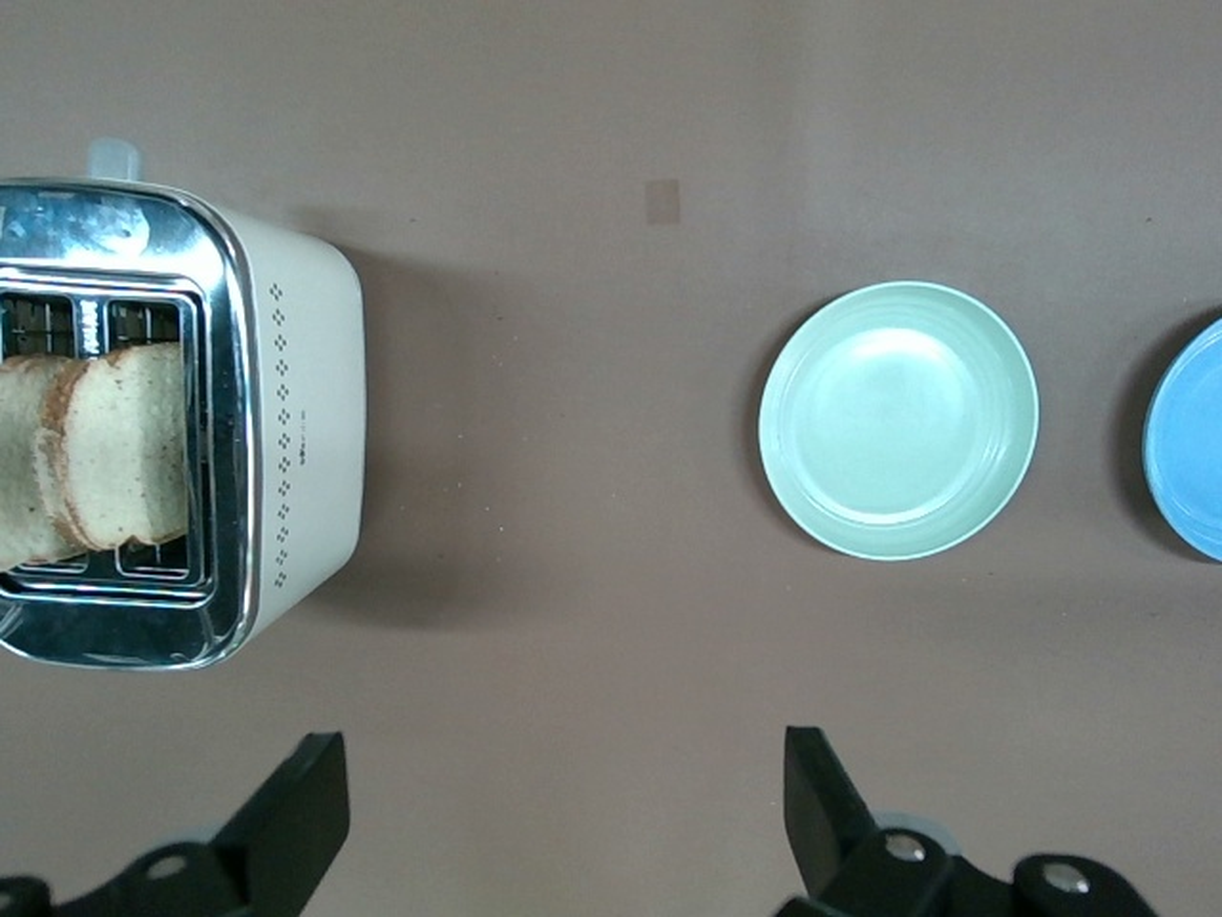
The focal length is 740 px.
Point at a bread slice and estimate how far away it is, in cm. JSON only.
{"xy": [111, 438], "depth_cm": 35.6}
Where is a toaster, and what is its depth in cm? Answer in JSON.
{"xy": [111, 266], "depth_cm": 35.1}
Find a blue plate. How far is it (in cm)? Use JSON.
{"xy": [1186, 409], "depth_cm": 53.3}
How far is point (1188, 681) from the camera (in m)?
0.577
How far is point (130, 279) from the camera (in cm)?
35.2
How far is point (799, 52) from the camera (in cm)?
50.3
